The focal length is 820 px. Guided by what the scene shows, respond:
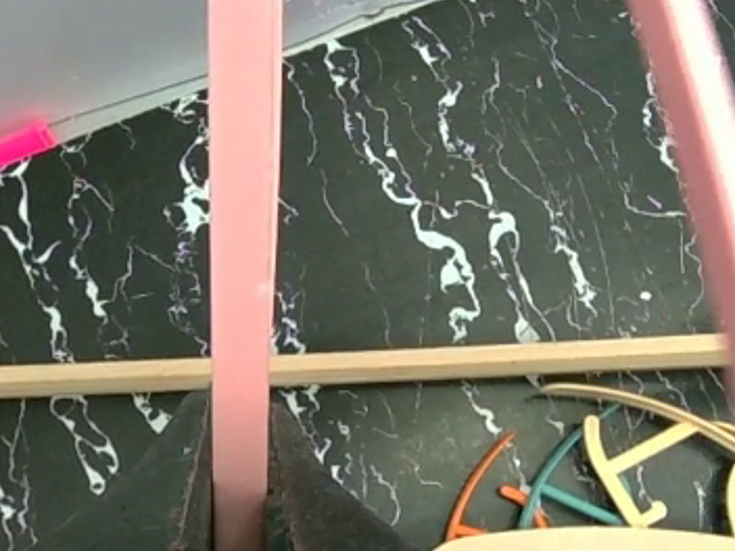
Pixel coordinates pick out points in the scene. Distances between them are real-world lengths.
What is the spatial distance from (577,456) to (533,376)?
0.06 meters

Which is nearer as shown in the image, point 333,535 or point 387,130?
point 333,535

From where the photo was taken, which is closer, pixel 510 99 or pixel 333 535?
pixel 333 535

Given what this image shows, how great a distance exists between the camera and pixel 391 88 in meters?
0.61

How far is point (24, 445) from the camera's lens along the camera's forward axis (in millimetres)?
542

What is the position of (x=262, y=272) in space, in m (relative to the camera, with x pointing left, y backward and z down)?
(0.014, -0.106, 0.000)

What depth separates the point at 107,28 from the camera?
1.816ft

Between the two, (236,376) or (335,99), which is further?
(335,99)

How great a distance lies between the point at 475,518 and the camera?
520mm

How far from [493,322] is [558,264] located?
0.06 metres

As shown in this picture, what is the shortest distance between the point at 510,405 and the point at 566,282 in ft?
0.30

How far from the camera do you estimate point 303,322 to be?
561mm

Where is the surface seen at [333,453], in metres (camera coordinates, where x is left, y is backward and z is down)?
(0.023, -0.533, 0.117)

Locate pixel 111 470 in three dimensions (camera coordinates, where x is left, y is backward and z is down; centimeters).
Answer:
(17.4, -53.6, 13.3)

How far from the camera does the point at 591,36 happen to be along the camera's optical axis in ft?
2.00

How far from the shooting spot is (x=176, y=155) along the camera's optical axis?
0.60m

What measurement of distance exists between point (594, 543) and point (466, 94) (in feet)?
1.02

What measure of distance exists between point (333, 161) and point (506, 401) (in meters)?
0.20

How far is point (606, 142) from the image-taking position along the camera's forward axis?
1.932ft

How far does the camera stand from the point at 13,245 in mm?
583

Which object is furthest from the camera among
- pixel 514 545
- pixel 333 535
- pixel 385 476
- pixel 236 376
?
pixel 385 476

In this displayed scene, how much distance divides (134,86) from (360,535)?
1.903ft

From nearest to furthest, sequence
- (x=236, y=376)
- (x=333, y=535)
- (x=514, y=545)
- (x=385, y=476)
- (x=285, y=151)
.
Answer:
(x=333, y=535), (x=236, y=376), (x=514, y=545), (x=385, y=476), (x=285, y=151)
